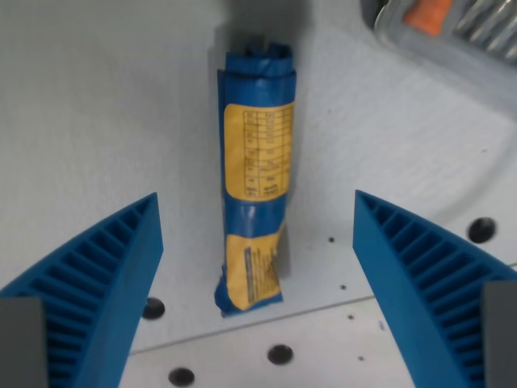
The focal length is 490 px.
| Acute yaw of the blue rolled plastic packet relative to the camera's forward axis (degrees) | 5 |
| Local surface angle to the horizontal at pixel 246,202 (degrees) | 12 |
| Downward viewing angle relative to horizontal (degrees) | 65 |
